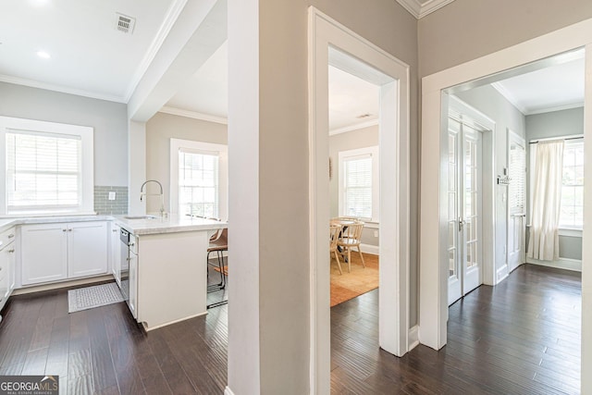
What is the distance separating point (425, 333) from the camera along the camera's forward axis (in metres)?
2.19

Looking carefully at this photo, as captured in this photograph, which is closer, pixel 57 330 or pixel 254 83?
pixel 254 83

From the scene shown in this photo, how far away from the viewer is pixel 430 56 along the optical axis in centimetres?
217

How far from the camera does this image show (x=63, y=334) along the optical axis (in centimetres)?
236

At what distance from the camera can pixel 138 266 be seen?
94.4 inches

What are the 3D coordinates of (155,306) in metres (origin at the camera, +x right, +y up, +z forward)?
(-1.34, -1.04, 2.50)

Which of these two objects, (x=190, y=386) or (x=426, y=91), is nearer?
(x=190, y=386)

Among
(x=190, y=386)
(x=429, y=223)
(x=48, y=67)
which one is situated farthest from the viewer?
(x=48, y=67)

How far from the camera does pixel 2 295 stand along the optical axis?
2.72 meters

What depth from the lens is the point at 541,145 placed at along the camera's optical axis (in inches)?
186

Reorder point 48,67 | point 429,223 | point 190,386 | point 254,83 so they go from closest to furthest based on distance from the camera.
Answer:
point 254,83 → point 190,386 → point 429,223 → point 48,67

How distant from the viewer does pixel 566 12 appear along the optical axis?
154 centimetres

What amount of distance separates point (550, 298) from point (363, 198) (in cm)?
331

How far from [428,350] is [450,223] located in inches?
56.0

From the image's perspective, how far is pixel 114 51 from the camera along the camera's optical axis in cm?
286

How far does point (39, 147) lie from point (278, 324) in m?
4.40

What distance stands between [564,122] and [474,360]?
4875 mm

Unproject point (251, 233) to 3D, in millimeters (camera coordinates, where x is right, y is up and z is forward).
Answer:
(-223, -179, 1299)

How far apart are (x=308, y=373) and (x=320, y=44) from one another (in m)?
1.82

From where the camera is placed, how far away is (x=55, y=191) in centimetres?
376

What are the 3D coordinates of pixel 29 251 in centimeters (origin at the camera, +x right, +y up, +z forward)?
(-336, -67, 329)

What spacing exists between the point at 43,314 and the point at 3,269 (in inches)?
24.9

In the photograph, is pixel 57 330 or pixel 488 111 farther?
pixel 488 111
